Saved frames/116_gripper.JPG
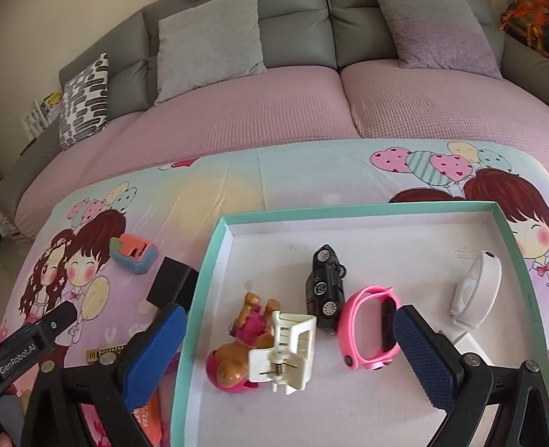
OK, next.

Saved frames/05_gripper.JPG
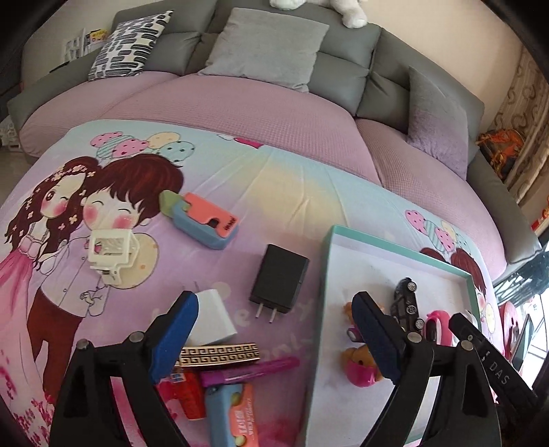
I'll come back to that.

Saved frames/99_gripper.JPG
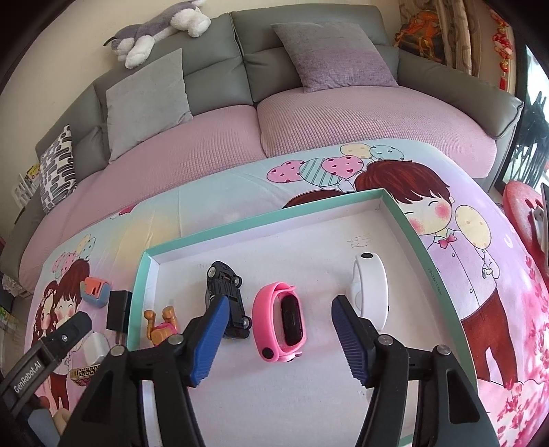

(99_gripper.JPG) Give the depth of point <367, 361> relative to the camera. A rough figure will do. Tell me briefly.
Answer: I'd estimate 65 millimetres.
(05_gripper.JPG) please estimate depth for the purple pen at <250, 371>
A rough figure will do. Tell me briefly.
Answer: Maybe 132 millimetres.
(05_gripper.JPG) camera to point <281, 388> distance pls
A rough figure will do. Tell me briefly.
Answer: I'd say 147 millimetres.
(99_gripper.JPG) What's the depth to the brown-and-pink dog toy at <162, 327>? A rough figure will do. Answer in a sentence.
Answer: The camera is 154 millimetres from the brown-and-pink dog toy at <162, 327>.
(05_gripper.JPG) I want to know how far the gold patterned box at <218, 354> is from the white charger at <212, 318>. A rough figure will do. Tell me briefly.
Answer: About 29 millimetres, straight-line.
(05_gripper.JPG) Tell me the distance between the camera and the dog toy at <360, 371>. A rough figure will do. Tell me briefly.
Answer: 135 millimetres from the camera.
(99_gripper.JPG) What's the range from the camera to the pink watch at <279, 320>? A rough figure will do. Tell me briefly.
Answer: It's 161 millimetres away.
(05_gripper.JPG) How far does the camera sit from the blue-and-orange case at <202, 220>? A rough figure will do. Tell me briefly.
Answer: Its depth is about 202 millimetres.
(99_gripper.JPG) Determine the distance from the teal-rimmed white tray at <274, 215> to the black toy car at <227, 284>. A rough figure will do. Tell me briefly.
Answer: Estimated: 86 millimetres.
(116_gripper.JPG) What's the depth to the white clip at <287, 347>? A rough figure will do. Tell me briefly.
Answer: Around 139 millimetres.
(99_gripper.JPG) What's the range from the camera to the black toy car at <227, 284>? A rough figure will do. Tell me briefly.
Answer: Maybe 183 millimetres.
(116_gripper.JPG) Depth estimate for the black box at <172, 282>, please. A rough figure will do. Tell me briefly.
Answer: Looks like 221 millimetres.
